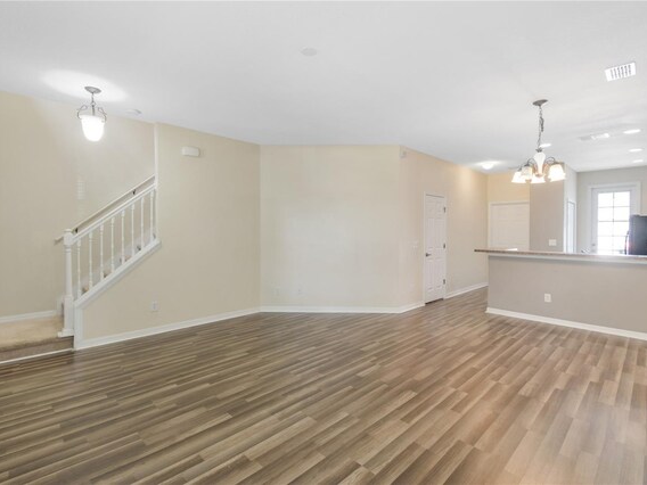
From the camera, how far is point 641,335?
423cm

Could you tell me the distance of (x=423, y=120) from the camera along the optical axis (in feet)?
14.4

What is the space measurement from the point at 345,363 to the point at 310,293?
92.7 inches

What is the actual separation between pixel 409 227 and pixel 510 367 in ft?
9.89

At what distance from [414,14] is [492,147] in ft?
13.9

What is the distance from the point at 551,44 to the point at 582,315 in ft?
12.8

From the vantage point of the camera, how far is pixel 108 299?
4121mm

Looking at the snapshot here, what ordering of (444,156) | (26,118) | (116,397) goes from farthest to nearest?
(444,156)
(26,118)
(116,397)

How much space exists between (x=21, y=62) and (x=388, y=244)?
4973mm

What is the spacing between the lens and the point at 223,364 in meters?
3.45

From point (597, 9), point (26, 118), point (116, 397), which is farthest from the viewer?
point (26, 118)

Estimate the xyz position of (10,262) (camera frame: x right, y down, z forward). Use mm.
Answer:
(-4046, 257, 4279)

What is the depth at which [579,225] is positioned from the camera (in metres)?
7.96

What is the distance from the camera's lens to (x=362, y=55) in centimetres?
278

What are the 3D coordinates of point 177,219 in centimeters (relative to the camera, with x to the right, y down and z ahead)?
(-213, -34, 478)

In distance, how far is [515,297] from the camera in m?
5.39

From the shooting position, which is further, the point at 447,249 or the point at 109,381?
the point at 447,249

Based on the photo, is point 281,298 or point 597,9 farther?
point 281,298

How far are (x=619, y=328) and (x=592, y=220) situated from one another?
458cm

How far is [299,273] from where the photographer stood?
5.73 m

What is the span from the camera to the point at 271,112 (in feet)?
13.5

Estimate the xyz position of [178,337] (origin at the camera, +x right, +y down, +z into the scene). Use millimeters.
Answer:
(-1926, 1261, 4369)
